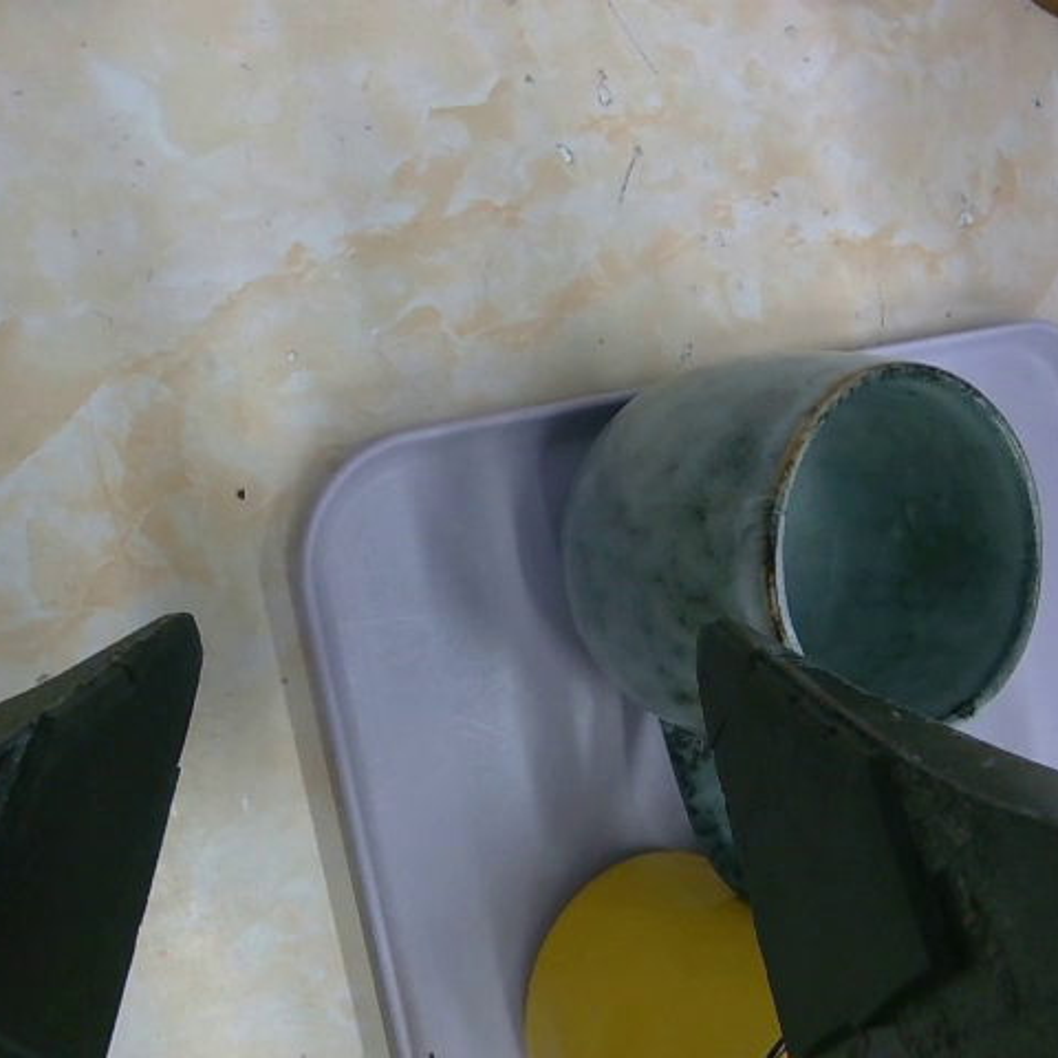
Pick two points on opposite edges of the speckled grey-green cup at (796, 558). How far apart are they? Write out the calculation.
Physical size ≈ 10.3 cm
Endpoints: (604, 668), (1012, 436)
Apparent size = sqrt((1012 - 604)^2 + (668 - 436)^2) = 469 px
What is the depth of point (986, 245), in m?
0.313
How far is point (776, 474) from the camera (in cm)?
16.2
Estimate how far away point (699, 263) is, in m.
0.264
